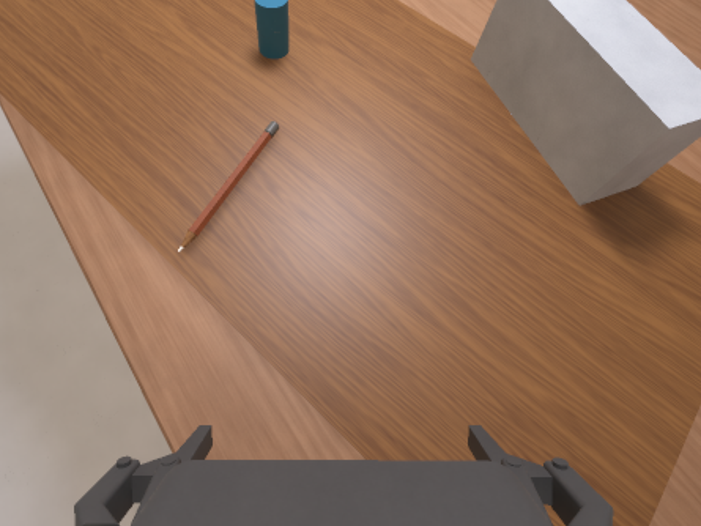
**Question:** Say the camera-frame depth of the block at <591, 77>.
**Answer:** Approximately 24.6 centimeters

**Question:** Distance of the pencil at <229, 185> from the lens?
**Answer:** Approximately 25.2 centimeters

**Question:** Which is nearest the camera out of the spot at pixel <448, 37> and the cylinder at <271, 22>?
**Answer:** The cylinder at <271, 22>

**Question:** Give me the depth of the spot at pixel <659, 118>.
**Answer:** Approximately 22.0 centimeters

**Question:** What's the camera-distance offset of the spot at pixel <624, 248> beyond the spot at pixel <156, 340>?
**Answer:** Approximately 5.9 centimeters

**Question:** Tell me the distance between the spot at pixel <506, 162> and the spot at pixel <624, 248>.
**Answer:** Approximately 9.3 centimeters

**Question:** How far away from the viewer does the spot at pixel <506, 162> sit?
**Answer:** Approximately 29.5 centimeters

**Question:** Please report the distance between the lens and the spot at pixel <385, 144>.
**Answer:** Approximately 28.9 centimeters

